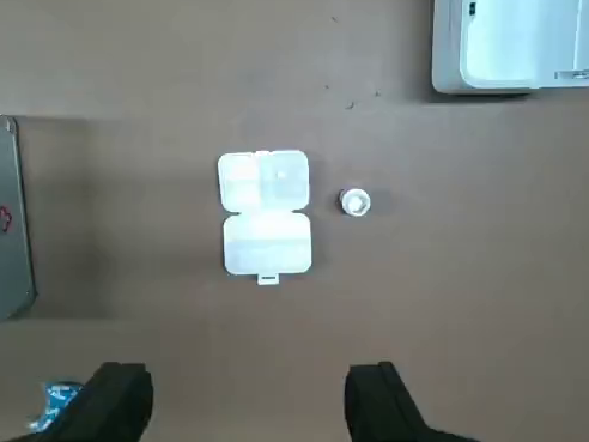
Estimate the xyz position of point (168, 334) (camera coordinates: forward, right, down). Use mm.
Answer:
(629, -174, 157)

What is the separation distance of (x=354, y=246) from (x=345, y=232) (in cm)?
2.2

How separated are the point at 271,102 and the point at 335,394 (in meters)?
0.405

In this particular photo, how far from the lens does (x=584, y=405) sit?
2.135 ft

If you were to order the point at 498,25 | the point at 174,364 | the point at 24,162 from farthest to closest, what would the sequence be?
1. the point at 174,364
2. the point at 24,162
3. the point at 498,25

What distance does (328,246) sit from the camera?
60.7cm

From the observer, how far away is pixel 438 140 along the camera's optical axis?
0.583 meters

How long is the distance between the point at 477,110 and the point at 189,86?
0.355m

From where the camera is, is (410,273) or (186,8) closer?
(186,8)

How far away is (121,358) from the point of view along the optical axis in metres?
0.634

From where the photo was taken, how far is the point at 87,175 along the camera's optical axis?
0.588 meters

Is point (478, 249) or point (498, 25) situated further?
point (478, 249)

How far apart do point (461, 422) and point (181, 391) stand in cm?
39.9

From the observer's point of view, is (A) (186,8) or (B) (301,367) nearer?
(A) (186,8)

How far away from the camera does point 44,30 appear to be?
0.555 m

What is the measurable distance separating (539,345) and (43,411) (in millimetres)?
703

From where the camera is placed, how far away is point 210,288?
61.7cm

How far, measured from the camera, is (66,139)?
0.579 metres

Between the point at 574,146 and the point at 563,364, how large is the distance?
0.295 metres

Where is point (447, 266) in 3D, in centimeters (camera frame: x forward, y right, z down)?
(61.2, 20.0, 6.0)

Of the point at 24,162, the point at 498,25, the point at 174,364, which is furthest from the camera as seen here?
the point at 174,364

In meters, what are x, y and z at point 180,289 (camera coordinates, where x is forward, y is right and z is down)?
(0.617, -0.154, 0.092)

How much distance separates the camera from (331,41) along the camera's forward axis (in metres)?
0.560
